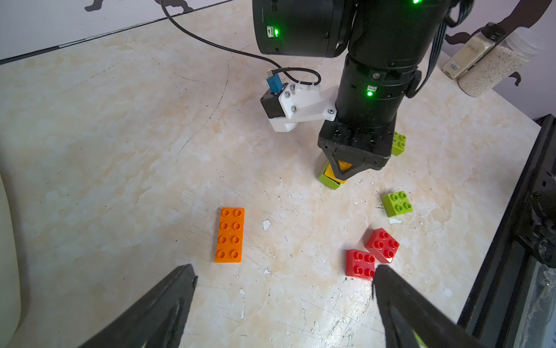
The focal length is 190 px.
the orange brick at pixel 232,215, width -> Around 31 millimeters across.
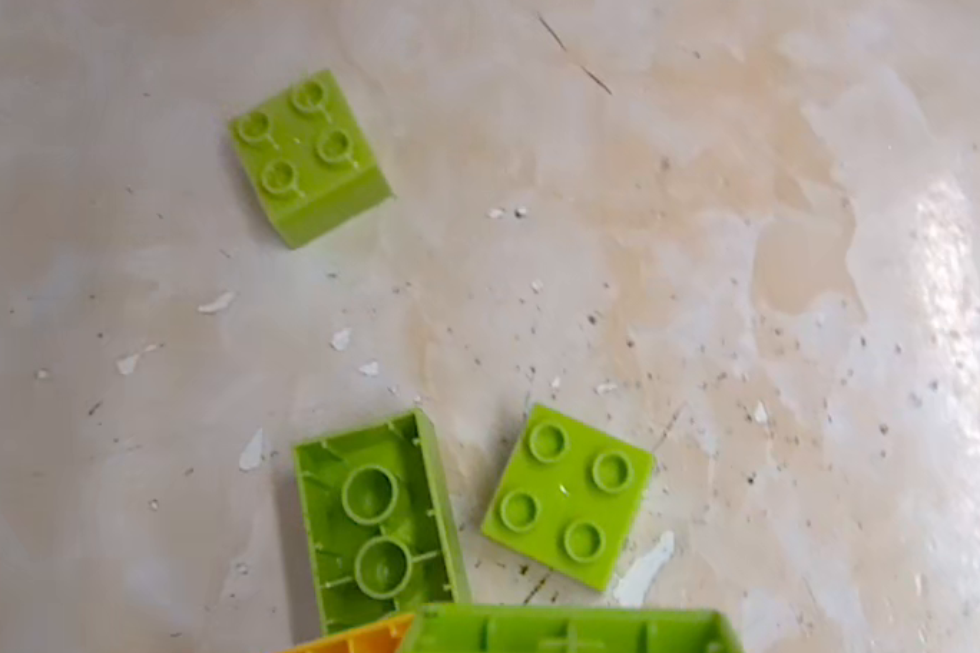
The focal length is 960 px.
the green brick at pixel 570,484, width -> Around 32 millimeters across.
